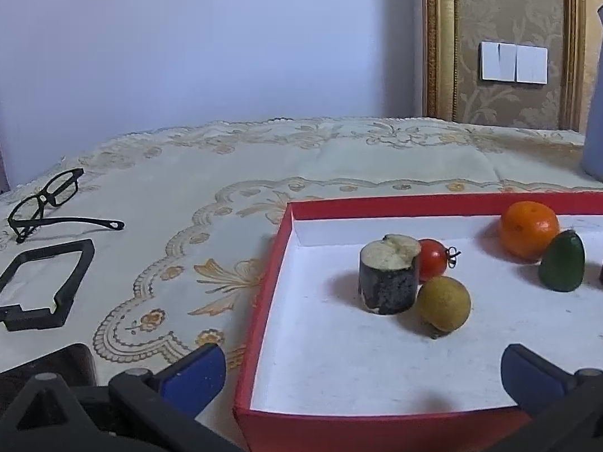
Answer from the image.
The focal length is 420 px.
[request] Which is nearer in depth, the dark green fruit seen at (561, 271) or the yellow-brown round fruit seen at (442, 301)?
[reply] yellow-brown round fruit
[request] how wide is the yellow-brown round fruit seen at (442, 301), more than 1.6 cm?
[reply] yes
